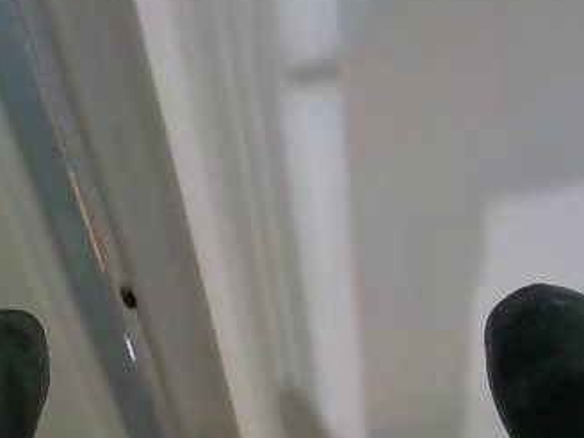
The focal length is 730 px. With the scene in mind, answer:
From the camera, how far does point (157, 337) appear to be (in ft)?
0.837

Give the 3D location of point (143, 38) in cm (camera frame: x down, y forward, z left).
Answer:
(-4.3, 17.7, 3.6)

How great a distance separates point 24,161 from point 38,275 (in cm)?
4.6

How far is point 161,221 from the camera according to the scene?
222mm

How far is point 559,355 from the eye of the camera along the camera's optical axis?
0.270 feet

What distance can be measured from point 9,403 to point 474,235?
0.185 meters

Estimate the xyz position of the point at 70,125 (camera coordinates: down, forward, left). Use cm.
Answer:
(-2.8, 21.5, 6.7)

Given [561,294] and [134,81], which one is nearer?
[561,294]

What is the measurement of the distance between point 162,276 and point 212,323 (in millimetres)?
23

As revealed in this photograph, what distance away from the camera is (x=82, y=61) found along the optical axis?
0.199 metres

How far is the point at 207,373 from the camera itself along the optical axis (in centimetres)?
25.5

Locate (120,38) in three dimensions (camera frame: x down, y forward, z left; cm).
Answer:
(-4.7, 19.0, 4.5)

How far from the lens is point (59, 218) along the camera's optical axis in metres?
0.241

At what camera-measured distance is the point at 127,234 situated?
231 millimetres

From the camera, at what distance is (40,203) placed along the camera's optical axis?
0.783 ft

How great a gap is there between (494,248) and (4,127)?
6.40 inches

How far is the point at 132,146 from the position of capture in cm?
20.9

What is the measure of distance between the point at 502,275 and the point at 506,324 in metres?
0.162

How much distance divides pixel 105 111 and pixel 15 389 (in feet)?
0.447
